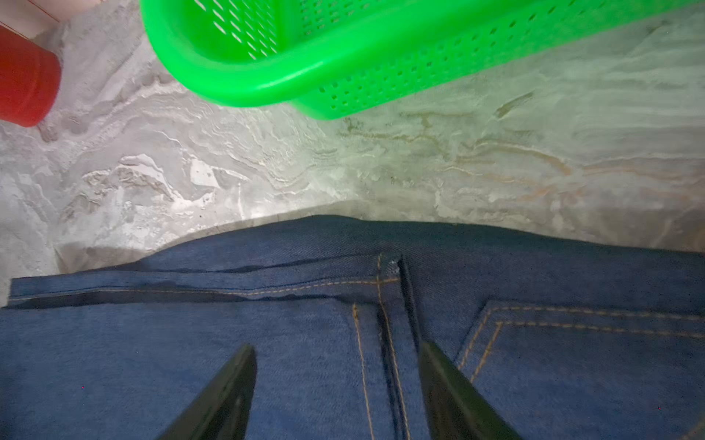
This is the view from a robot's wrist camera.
Camera distance of the spot at pixel <432, 274>? Answer: Around 14.1 centimeters.
What depth would a depth sensor at the camera report for the spot at pixel <343, 138>? Answer: Around 18.2 centimeters.
Looking at this photo, what's the depth of the spot at pixel <366, 392>? Answer: Around 14.0 centimeters.
i need the depth for the spot at pixel <544, 372> Answer: Around 11.9 centimeters.
